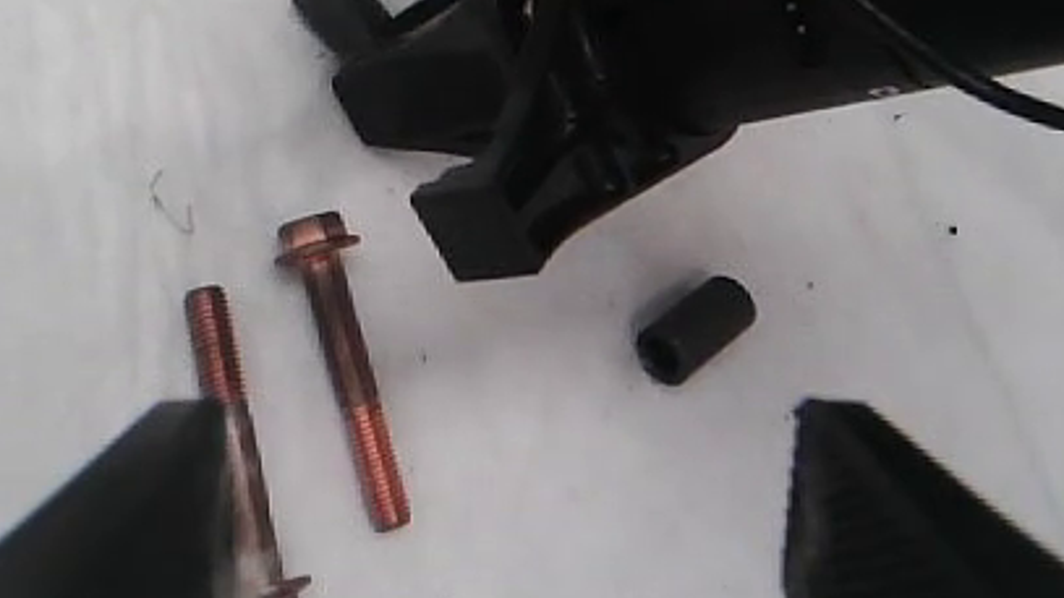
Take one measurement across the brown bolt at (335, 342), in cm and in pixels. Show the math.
Physical span ≈ 7.1 cm
Opposite edges: (311, 217), (369, 517)
Apparent span = √((369 − 311)² + (517 − 217)²) = 306 px
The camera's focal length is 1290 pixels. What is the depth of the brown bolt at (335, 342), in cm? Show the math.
Depth = focal length × physical span ÷ apparent span = 1290 × 7.1 ÷ 306 = 29.9 cm
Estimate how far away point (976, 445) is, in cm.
42.4
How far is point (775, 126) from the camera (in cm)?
42.1
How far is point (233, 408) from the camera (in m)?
0.286
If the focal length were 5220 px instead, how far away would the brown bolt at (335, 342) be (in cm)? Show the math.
Depth = focal length × physical span ÷ apparent span = 5220 × 7.1 ÷ 306 = 121.1 cm
